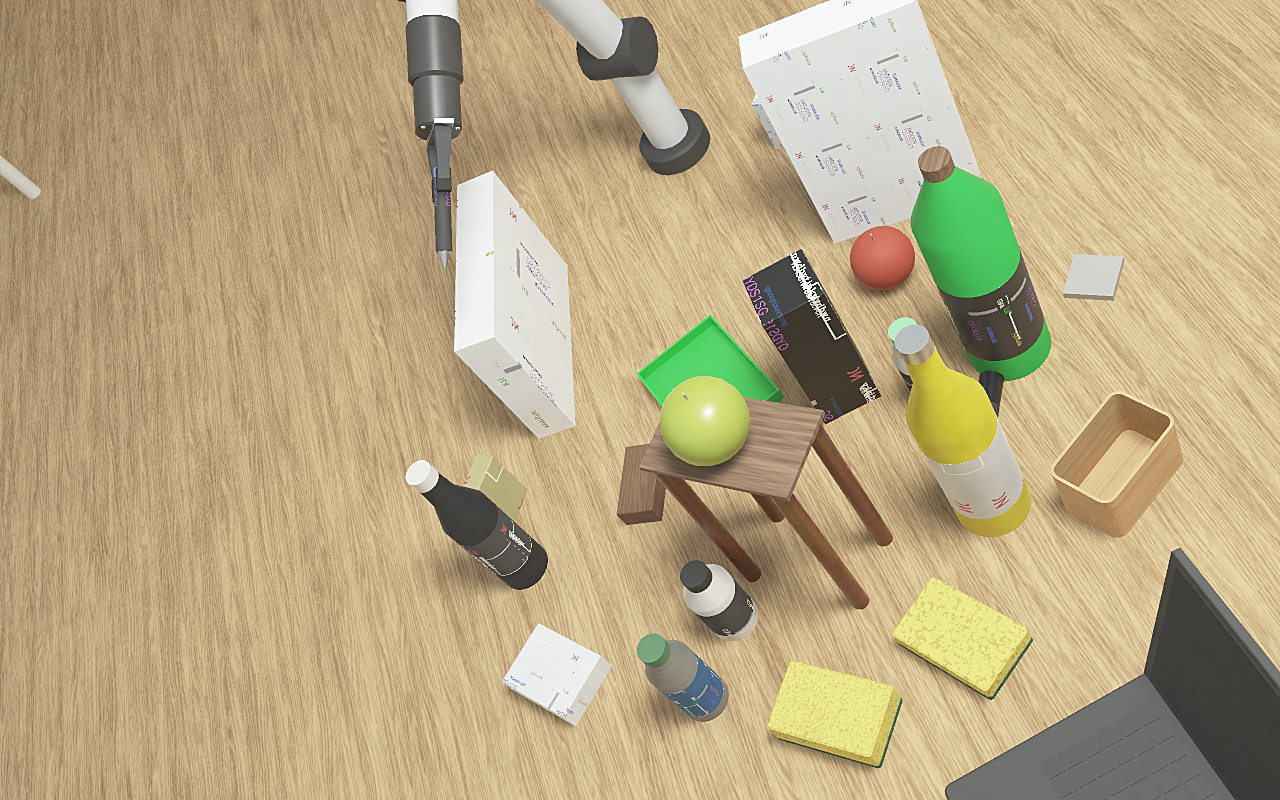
How far off is the box at pixel x=811, y=336 from the sponge at pixel x=962, y=637? -> 1.1 ft
Which sits in front relative to the camera, the box at pixel x=811, y=336 or point x=830, y=261? -> the box at pixel x=811, y=336
At what distance from the camera does point x=906, y=356 appear? -> 3.7 ft
If I'm looking through this camera, how far away is point x=719, y=732? -> 4.4 ft
